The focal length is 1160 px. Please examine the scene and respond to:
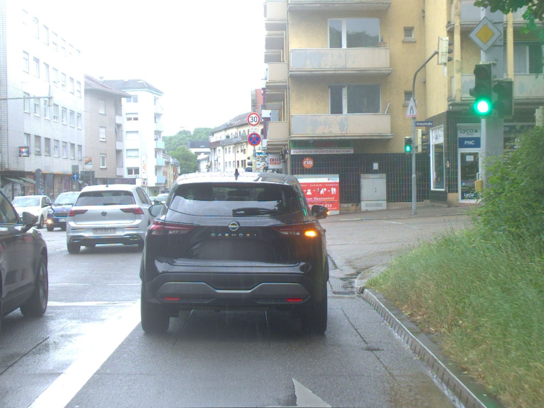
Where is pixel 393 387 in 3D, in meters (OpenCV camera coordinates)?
(0.90, 1.36, 8.67)

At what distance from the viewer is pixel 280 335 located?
10.6m

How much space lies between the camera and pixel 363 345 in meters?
10.8

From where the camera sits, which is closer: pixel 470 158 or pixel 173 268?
pixel 173 268

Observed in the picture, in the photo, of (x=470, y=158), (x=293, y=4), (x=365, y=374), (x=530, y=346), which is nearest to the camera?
(x=530, y=346)

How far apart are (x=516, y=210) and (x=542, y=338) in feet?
16.3

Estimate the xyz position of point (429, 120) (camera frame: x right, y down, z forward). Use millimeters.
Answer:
(5845, -3066, 43121)

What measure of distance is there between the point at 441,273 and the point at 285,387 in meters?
4.07

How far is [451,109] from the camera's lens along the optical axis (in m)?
47.9

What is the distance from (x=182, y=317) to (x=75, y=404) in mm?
2688

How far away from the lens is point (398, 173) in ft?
172

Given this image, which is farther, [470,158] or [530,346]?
[470,158]

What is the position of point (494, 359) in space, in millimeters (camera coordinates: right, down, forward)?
(1655, 1149, 8669)

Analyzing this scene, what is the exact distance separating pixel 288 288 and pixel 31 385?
2515mm

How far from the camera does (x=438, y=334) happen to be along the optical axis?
1082 centimetres

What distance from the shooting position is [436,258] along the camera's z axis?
1398 centimetres

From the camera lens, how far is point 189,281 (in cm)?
1049

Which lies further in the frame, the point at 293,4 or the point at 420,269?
the point at 293,4

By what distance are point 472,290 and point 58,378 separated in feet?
14.2

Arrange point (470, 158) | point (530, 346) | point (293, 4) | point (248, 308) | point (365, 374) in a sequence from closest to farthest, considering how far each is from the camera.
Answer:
point (530, 346)
point (365, 374)
point (248, 308)
point (470, 158)
point (293, 4)

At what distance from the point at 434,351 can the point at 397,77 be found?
43238 mm

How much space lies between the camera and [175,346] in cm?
1055

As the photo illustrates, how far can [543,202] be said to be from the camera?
12.7 meters
